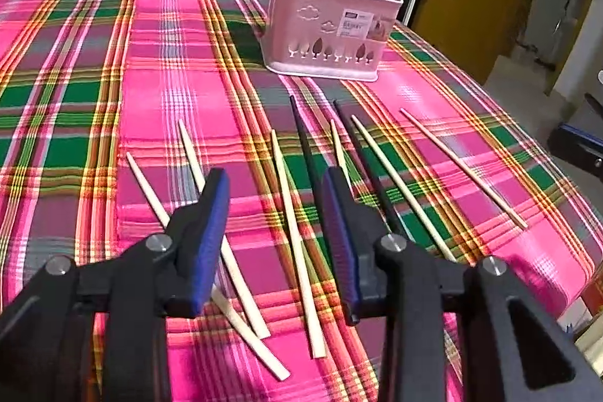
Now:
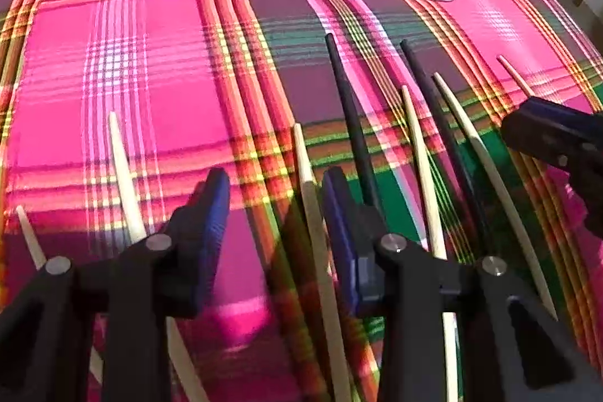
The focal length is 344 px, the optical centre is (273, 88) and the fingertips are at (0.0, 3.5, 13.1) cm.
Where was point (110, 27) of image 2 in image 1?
[173, 83]
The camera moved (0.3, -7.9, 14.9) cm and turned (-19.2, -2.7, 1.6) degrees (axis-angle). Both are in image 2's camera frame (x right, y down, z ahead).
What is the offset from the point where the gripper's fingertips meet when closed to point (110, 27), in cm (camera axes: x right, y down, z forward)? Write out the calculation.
Same point in image 1: (173, 83)
Lens distortion: too large to triangulate
Depth by eye ≈ 17.4 cm
Right of the camera ≈ -9.1 cm
Down from the camera ≈ -3.4 cm
From the fingertips = (right, down, depth) − fingertips = (-9.1, -3.4, 17.4) − (0.0, 3.5, 13.1) = (-9.1, -6.9, 4.3) cm
Is that point where the fingertips would close? no
